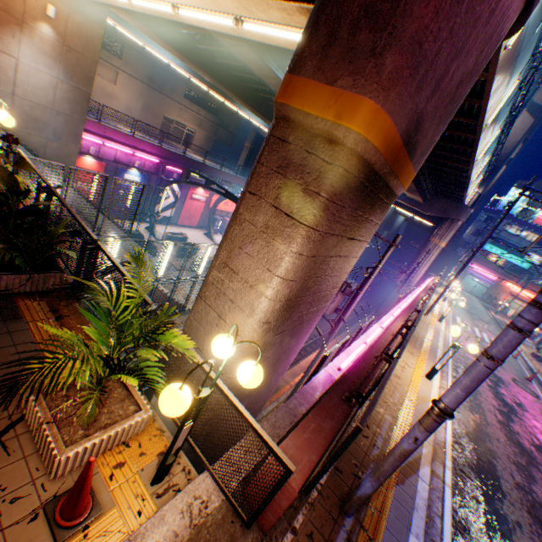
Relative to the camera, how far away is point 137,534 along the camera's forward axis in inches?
110

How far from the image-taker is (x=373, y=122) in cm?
303

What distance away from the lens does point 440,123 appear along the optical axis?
454 cm

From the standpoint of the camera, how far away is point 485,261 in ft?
174

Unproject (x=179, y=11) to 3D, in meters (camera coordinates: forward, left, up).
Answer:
(6.84, 2.30, 6.55)

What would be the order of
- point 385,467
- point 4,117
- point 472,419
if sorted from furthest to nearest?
point 472,419
point 4,117
point 385,467

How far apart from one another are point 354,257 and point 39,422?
17.6 ft

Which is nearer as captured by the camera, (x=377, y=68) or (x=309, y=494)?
(x=377, y=68)

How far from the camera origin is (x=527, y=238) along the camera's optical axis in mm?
49938

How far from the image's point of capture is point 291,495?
3.20 metres

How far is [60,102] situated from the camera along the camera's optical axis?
14.0 m

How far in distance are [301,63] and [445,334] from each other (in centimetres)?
1903

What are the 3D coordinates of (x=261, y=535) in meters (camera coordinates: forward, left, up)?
(3.43, 0.12, -3.35)

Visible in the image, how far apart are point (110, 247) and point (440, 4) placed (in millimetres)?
12658

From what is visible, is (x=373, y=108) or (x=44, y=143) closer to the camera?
(x=373, y=108)

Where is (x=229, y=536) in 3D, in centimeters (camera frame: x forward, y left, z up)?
(322, 49, -315)

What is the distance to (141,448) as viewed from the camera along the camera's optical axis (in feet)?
11.7

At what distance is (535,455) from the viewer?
908 centimetres

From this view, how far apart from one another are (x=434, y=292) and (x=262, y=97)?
28.1 metres

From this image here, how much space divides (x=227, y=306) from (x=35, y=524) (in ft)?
9.77

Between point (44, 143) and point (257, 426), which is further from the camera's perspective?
point (44, 143)

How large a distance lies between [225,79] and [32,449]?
1082 inches

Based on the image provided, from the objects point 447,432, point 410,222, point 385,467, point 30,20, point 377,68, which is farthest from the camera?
point 410,222
